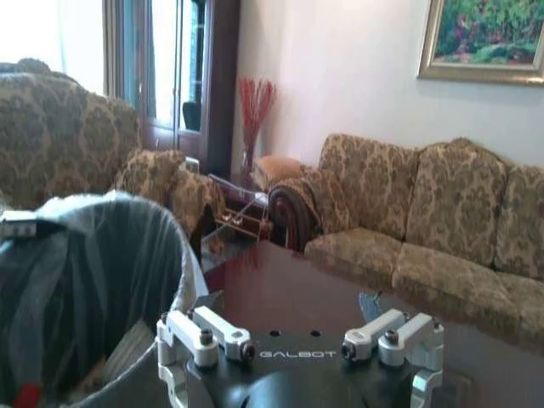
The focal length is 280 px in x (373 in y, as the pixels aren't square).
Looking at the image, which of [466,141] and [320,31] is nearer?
[466,141]

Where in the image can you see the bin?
(93, 280)

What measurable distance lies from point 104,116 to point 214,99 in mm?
1305

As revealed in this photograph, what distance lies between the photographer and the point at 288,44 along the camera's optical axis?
276.9cm

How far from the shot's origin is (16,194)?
4.226 feet

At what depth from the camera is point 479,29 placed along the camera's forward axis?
2.01 meters

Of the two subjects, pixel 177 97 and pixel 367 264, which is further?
pixel 177 97

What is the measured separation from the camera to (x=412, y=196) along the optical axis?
205.4cm

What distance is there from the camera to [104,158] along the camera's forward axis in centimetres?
167.6

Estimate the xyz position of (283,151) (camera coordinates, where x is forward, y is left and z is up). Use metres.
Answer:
(2.892, -0.097, 0.445)

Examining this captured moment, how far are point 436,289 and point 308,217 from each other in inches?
31.59

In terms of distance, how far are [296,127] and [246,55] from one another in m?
0.85

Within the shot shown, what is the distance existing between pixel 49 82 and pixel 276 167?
5.096ft

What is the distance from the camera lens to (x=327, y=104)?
2628 mm

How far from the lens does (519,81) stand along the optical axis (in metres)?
1.93

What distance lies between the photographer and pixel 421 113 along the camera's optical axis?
225.6cm

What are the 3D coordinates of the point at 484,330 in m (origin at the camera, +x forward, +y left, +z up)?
(1.013, -0.777, -0.338)
